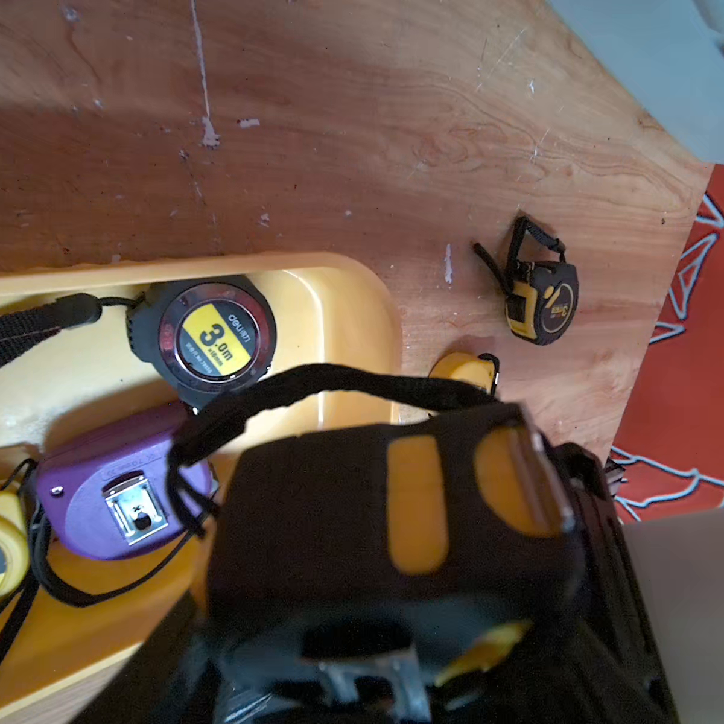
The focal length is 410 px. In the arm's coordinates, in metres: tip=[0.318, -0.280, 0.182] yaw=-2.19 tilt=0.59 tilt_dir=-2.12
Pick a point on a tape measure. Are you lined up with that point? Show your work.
Tape measure: at (202, 325)
Spot straight below the gripper: (214, 367)
Gap right in the image ≈ -0.002 m
Gap up in the image ≈ 0.020 m
Image right, in the arm's axes = (cos(yaw), sin(yaw)) = (cos(-2.19), sin(-2.19)) = (-0.580, -0.814)
Image up, in the arm's axes = (-sin(yaw), cos(yaw)) = (0.814, -0.580)
Move = gap right * image right + gap up * image up = -0.002 * (-0.580, -0.814) + 0.020 * (0.814, -0.580) = (0.017, -0.010) m
New position = tip + move = (0.318, -0.280) + (0.017, -0.010) = (0.335, -0.290) m
Length of the move = sqrt(0.017^2 + (-0.010)^2) = 0.01972 m
Lined up (within 0.02 m)? 0.01972 < 0.02, so yes
